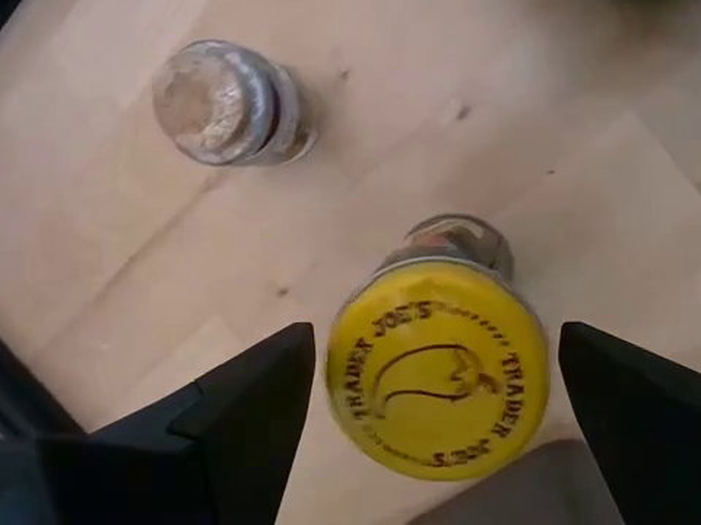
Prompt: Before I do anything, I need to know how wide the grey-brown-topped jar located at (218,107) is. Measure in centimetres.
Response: 5.0 cm

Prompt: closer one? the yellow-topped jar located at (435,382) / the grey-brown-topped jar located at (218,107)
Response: the yellow-topped jar

